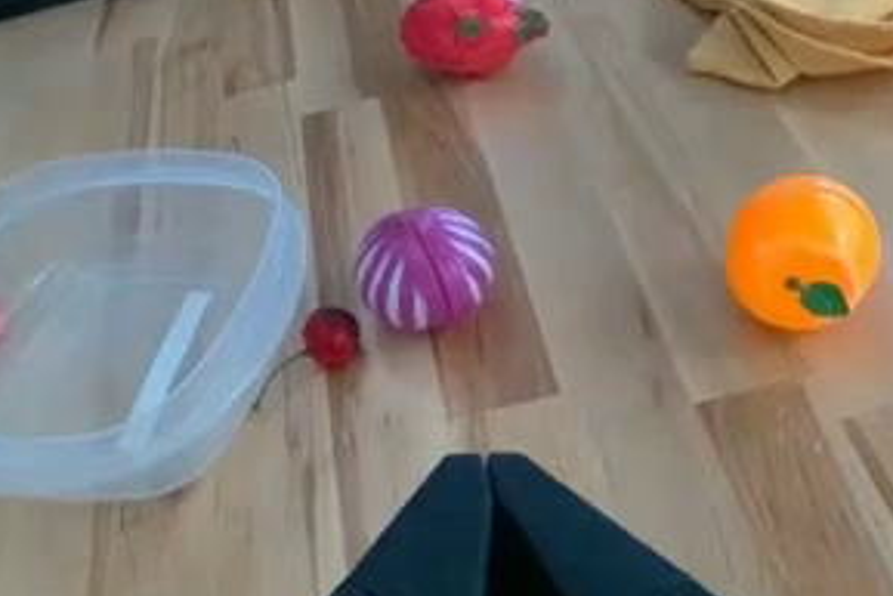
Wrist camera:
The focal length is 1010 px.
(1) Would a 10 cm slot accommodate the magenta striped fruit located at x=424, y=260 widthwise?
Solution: yes
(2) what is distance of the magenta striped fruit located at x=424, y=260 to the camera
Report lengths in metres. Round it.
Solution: 0.40 m
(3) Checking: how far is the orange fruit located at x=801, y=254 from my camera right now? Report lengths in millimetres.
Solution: 351 mm
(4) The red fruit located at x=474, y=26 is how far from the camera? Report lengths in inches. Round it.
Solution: 20 in
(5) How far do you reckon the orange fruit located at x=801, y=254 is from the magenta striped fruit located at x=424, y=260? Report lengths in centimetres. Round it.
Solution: 14 cm
